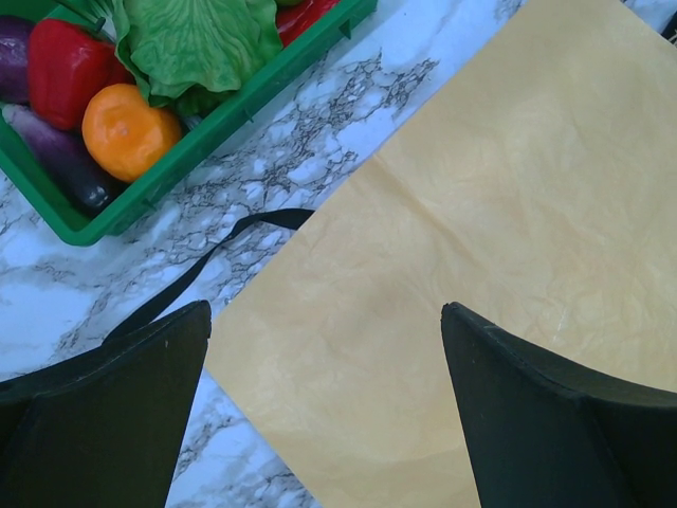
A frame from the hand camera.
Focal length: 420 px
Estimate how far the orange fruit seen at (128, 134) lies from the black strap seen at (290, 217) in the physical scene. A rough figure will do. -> ~15 centimeters.
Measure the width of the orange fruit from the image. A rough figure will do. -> ~7 centimeters.
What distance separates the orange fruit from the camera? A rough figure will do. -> ~34 centimeters.
